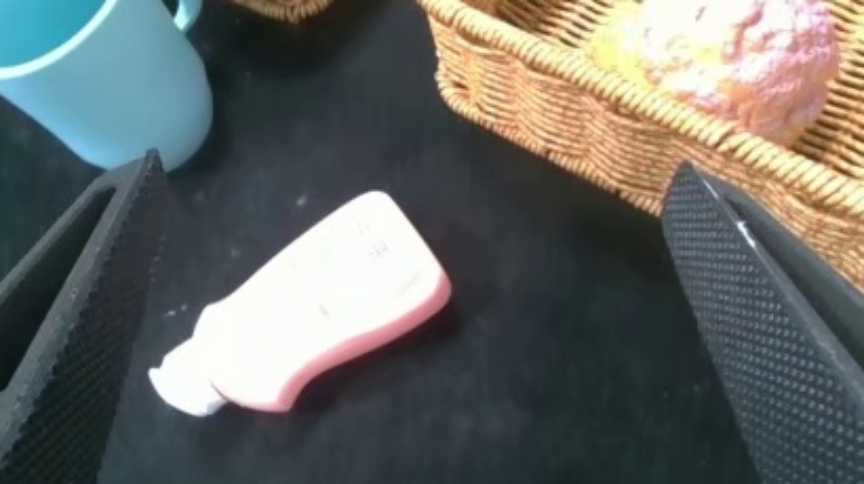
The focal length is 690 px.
Find the true width of the bottle at (317,304). (Unit: inches) Leave out the unit.
=> 1.9
What's the overall length of the bottle at (317,304) (inches)? Leave out the unit.
=> 4.5
What's the distance from my viewpoint to the bottle at (317,304) (inches)? Leave out the unit.
=> 9.9
